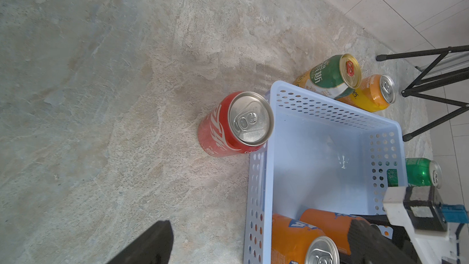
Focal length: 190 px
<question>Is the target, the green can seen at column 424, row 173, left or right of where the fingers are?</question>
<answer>Right</answer>
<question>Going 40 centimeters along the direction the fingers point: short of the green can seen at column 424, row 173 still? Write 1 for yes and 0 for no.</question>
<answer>0</answer>
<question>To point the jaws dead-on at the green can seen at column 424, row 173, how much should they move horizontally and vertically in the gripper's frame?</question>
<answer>Right by 32.6 centimeters; down by 17.6 centimeters</answer>
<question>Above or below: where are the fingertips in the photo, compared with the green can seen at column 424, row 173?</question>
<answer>Below</answer>
